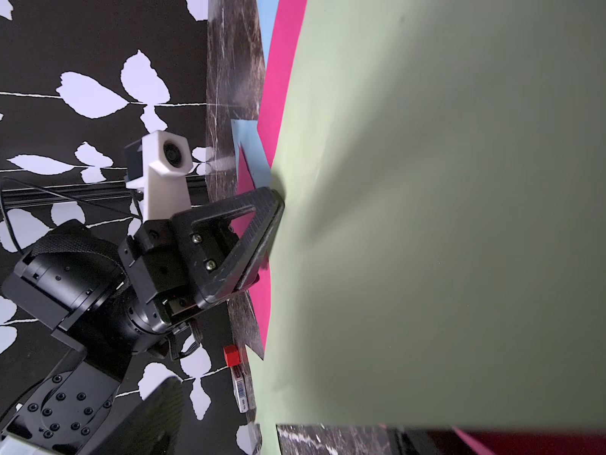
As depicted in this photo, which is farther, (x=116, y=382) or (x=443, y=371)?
(x=116, y=382)

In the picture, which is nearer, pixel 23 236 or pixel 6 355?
pixel 6 355

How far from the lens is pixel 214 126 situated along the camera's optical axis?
420mm

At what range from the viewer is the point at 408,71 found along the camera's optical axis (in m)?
0.07

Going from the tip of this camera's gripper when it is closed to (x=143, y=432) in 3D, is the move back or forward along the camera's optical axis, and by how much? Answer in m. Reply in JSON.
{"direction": "back", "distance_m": 0.032}

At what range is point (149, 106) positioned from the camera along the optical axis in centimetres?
48.1

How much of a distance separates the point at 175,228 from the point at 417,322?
15.7 centimetres

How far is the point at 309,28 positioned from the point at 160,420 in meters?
0.14

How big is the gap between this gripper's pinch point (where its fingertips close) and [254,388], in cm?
38.2

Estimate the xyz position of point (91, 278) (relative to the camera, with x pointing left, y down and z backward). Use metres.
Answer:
(0.166, 0.037, -0.186)

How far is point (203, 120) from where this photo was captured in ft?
1.81

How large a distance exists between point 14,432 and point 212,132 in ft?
1.41

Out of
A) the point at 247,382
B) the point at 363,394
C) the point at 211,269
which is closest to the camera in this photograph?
the point at 363,394

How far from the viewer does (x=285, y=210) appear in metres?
0.18

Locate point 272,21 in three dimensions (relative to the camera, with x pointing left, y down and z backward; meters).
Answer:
(0.019, -0.112, -0.151)

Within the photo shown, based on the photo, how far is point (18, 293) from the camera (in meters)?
0.16

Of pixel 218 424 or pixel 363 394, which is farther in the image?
pixel 218 424

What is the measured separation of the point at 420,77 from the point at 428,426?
8.5cm

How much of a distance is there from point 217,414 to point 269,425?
1.279 ft

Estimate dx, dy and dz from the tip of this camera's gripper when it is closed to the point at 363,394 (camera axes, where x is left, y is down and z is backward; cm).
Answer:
(-3.4, 1.9, -2.4)

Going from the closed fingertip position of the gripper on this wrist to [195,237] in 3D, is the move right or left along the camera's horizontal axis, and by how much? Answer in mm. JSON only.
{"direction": "left", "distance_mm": 68}

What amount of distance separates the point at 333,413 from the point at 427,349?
0.10 m

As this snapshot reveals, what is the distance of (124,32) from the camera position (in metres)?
0.35

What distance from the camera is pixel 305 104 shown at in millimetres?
124

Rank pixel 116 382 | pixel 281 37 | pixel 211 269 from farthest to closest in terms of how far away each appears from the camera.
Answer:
pixel 116 382 → pixel 211 269 → pixel 281 37

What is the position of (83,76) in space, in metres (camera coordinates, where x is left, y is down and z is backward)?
(0.358, -0.229, -0.392)

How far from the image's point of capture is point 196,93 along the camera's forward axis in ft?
1.59
